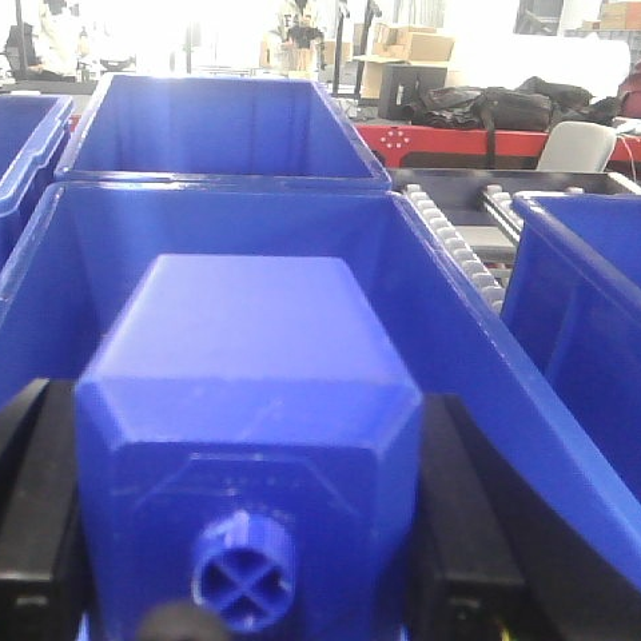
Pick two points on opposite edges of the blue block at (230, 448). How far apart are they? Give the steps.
True span ≈ 4.1 cm
Edges: (79, 448), (417, 448)
Span in pixels = 417 - 79 = 338 px
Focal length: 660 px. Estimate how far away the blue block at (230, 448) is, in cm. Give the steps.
Distance = focal length · true span / span in pixels = 660 · 4.1 / 338 = 8.0 cm
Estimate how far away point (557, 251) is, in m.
0.571
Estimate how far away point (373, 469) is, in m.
0.074
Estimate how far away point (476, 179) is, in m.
1.124
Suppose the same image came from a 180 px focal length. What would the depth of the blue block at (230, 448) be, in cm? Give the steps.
Distance = focal length · true span / span in pixels = 180 · 4.1 / 338 = 2.2 cm
